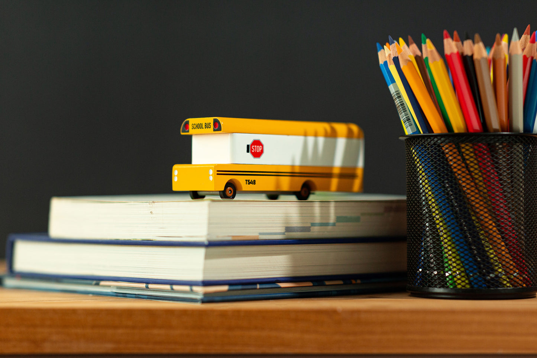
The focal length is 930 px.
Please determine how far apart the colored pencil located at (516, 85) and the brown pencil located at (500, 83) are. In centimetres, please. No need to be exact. 1 centimetre
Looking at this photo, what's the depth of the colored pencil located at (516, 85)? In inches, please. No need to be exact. 23 inches
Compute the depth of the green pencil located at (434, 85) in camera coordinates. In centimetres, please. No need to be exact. 58 centimetres
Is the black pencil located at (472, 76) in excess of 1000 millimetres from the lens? No
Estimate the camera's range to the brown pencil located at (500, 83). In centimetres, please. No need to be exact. 58 centimetres
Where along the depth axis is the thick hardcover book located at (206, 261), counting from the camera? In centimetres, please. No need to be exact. 56 centimetres
